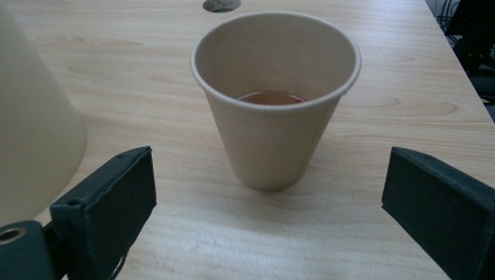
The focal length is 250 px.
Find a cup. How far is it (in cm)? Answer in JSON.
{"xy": [283, 51], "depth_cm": 14.7}
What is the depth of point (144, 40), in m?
0.279
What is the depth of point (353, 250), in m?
0.136
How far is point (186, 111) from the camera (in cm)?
20.6
